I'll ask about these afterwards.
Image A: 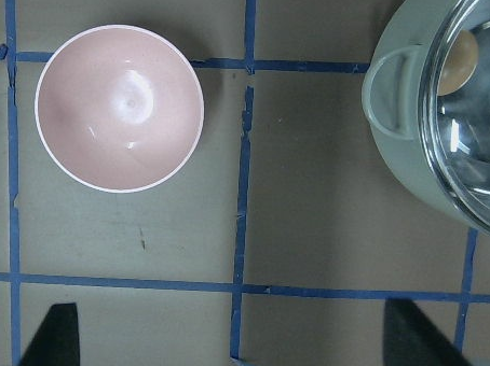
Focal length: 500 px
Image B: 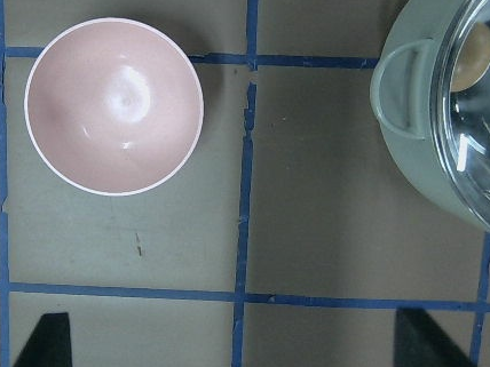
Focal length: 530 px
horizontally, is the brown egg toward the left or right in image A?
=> Right.
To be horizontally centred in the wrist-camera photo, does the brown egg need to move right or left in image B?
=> Left.
